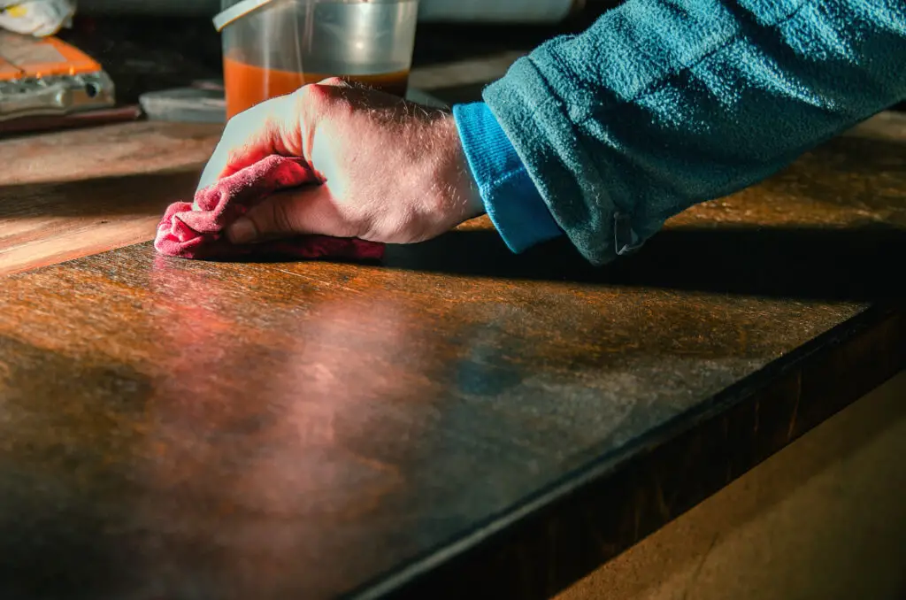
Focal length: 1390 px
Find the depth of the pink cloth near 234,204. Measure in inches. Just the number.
30.6
